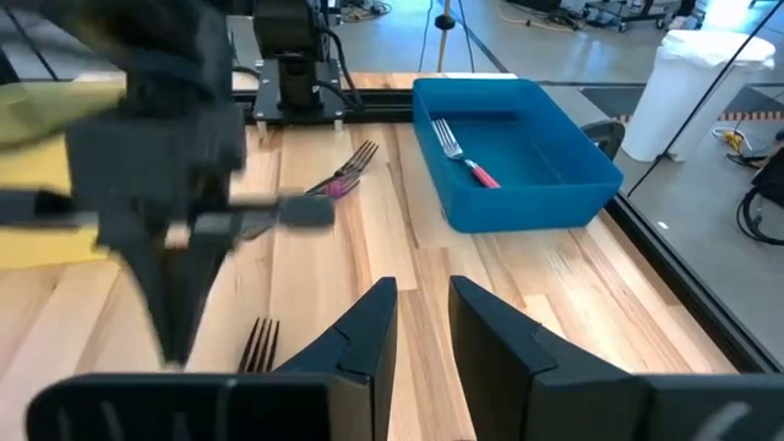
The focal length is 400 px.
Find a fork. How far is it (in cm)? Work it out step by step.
Pixel: (257, 361)
Opposite edges: (246, 343), (275, 350)
Apparent size = sqrt((275 - 246)^2 + (350 - 343)^2) = 30 px
Actual size ≈ 2.4 cm
Distance from the camera = focal length * actual size / apparent size = 400 * 2.4 / 30 = 32.0 cm
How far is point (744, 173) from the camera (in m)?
2.13
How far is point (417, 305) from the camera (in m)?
0.36
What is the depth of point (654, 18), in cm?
413.4
